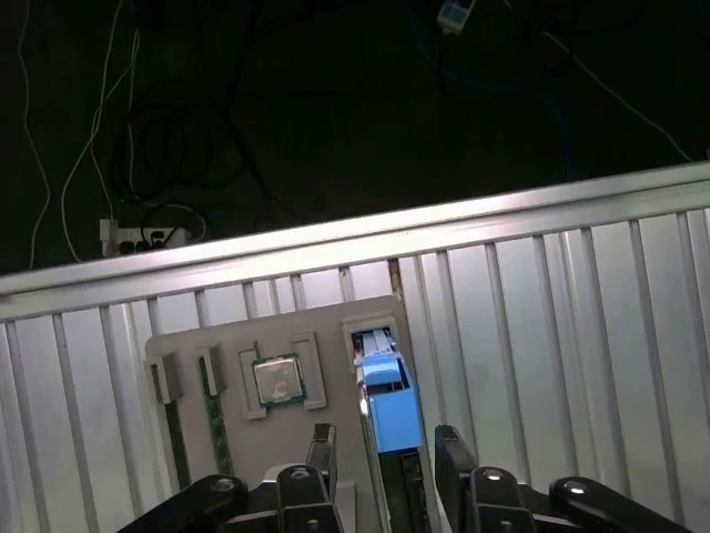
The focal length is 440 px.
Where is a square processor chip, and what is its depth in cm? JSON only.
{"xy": [279, 381], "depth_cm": 33.8}
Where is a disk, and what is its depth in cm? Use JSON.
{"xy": [388, 414], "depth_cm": 19.8}
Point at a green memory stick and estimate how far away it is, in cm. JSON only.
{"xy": [216, 416], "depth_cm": 34.0}
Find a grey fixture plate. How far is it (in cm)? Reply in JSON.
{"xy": [334, 322], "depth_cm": 35.1}
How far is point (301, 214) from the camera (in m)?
1.191
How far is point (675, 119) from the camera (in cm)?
120.1
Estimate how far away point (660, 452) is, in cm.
35.9
